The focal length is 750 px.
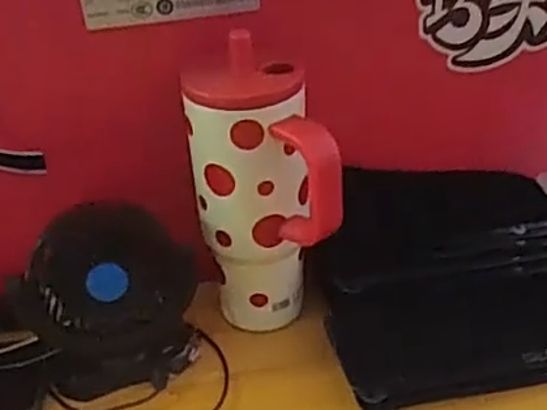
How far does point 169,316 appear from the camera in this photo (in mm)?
579

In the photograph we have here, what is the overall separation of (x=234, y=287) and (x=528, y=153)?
29.9 centimetres

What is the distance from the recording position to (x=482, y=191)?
696mm

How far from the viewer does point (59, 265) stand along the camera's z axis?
21.36 inches

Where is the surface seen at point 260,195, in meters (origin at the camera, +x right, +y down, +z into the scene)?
(-0.009, -0.007, 0.528)

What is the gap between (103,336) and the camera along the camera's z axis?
568 millimetres

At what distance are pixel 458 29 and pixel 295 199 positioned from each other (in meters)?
0.188

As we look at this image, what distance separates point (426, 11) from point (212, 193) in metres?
0.216

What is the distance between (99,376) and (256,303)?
0.131 metres

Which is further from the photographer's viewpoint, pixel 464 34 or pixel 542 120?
pixel 542 120

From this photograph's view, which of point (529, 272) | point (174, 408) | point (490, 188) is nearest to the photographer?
point (174, 408)

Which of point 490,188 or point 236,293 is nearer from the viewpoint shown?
point 236,293

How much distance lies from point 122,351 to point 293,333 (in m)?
0.134

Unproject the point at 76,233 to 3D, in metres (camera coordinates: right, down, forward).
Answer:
(-0.140, 0.020, 0.537)

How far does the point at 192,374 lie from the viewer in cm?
57.3

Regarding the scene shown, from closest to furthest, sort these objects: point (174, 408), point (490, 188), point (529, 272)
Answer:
point (174, 408) → point (529, 272) → point (490, 188)

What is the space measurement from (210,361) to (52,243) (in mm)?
149

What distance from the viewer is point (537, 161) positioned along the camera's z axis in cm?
68.0

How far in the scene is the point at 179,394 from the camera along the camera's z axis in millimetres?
557

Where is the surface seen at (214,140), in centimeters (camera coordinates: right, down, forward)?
(-4.0, -4.4, 51.9)

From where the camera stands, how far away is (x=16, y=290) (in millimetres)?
526

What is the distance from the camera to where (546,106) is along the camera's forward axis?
0.655m

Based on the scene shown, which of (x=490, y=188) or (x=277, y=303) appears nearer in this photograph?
(x=277, y=303)
